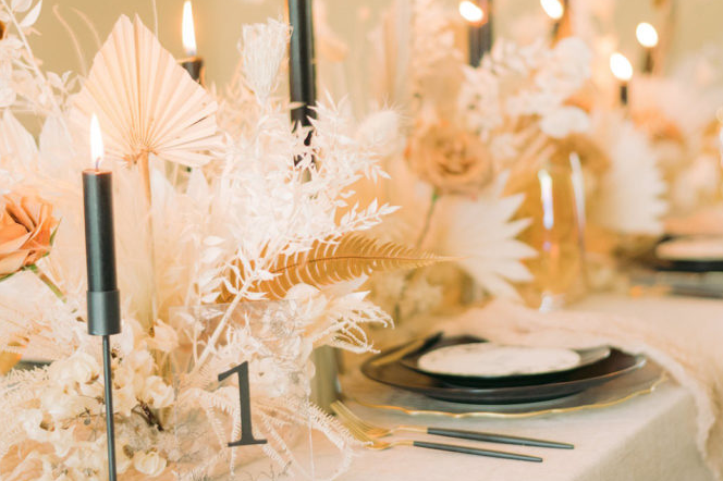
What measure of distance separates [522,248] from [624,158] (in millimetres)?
440

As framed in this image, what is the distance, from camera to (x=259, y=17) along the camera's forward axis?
67.4 inches

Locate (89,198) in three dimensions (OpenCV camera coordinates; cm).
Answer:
(-20, -3, 78)

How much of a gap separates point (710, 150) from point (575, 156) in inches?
33.9

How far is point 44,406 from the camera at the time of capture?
2.81 ft

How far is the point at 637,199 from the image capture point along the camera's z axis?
1720mm

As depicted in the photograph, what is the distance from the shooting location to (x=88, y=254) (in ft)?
2.61

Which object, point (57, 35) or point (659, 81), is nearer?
point (57, 35)

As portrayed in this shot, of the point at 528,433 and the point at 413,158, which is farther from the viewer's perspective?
the point at 413,158

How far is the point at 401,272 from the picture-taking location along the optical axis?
4.28 ft

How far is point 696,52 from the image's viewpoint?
297 cm

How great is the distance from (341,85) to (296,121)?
1.23ft

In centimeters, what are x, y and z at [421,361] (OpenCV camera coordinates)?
(7, 14, 117)

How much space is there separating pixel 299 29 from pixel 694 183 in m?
1.40

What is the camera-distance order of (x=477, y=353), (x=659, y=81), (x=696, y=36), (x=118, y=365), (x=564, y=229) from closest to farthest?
(x=118, y=365) < (x=477, y=353) < (x=564, y=229) < (x=659, y=81) < (x=696, y=36)

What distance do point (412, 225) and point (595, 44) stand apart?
29.0 inches

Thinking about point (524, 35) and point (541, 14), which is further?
point (541, 14)

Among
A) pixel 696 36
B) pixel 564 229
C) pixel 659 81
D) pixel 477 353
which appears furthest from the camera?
pixel 696 36

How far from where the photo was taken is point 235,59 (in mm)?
1944

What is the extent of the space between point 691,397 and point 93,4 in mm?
902

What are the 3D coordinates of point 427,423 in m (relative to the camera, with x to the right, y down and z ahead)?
(0.07, 0.19, 1.07)

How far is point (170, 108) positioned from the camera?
36.2 inches

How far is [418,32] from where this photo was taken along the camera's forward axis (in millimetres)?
1340
